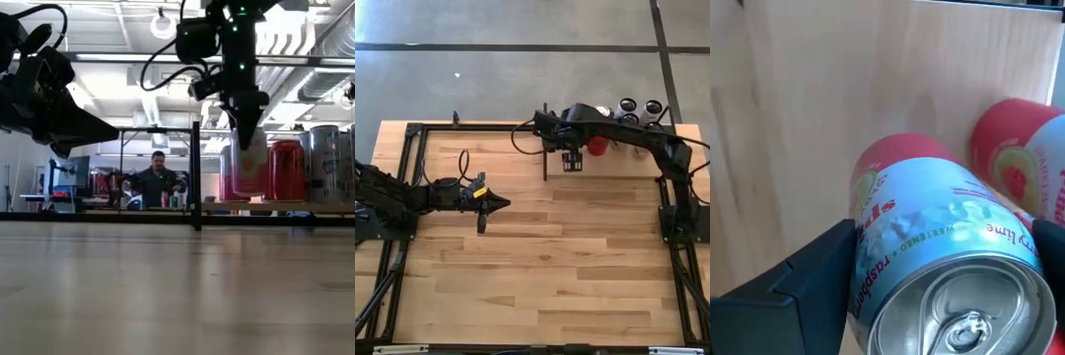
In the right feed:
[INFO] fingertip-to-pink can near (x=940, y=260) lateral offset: left by 6mm
